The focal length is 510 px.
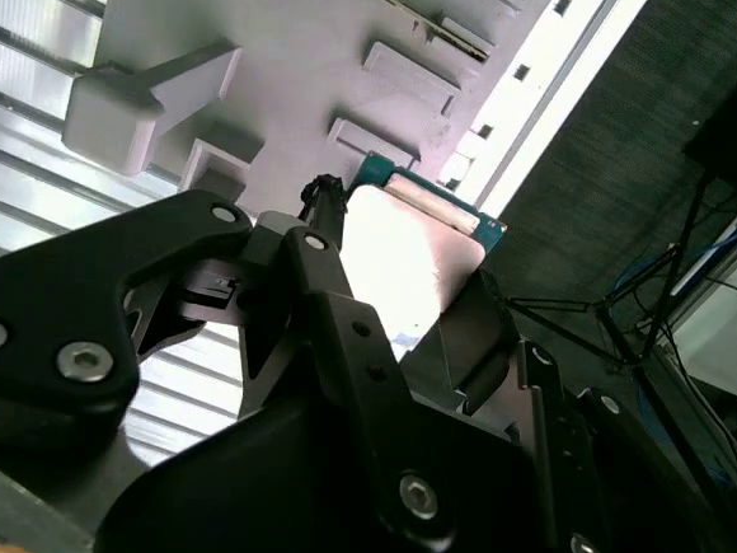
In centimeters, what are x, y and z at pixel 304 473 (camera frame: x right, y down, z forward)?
(-0.9, 2.7, 6.9)

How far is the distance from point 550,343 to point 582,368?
145 mm

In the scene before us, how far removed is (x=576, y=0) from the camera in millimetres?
279

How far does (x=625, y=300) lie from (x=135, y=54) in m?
1.288

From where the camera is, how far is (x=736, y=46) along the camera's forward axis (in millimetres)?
1028

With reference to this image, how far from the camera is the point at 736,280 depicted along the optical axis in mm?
1152

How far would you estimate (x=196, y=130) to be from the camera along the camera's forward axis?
0.319 meters

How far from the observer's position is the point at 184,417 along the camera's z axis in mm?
460

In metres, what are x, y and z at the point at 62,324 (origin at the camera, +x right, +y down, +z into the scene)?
(-0.041, 0.007, 0.067)

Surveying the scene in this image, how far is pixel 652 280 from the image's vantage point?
123.1cm

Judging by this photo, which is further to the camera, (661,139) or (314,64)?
(661,139)

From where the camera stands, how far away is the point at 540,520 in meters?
0.073

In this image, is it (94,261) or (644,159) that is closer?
(94,261)

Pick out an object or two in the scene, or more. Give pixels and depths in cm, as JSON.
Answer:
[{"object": "cpu", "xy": [412, 253], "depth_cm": 14.8}]

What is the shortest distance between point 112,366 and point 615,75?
4.017 ft

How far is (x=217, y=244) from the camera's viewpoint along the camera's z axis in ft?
0.332

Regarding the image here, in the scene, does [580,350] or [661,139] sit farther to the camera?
[580,350]
